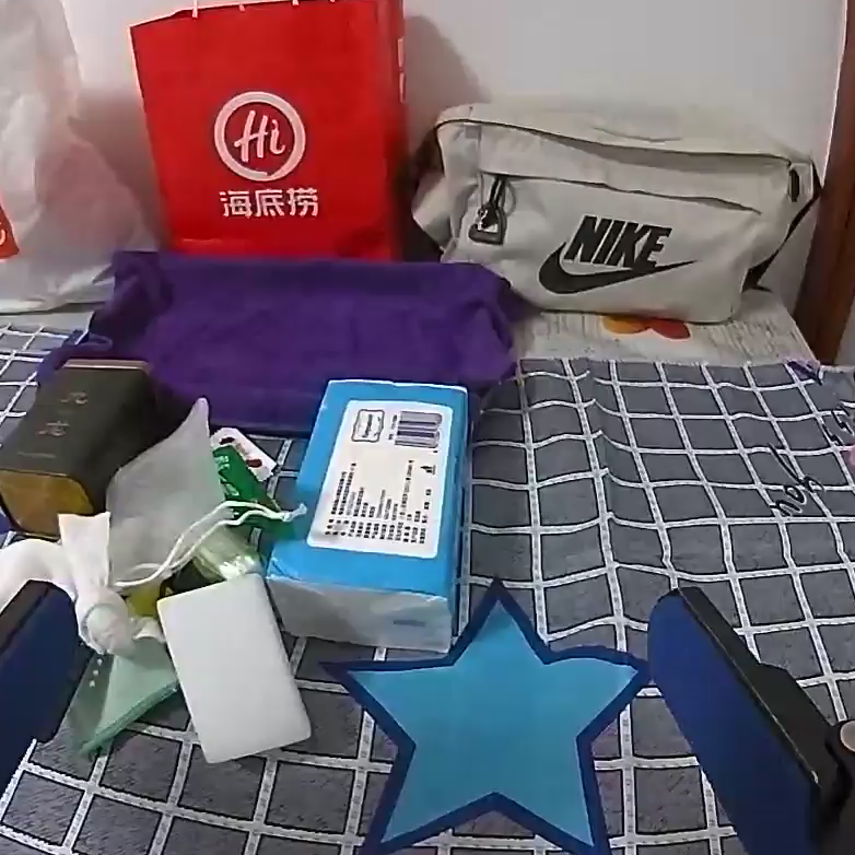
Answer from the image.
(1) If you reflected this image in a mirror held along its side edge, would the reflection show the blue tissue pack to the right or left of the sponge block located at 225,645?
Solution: left
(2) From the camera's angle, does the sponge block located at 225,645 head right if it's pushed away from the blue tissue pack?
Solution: no
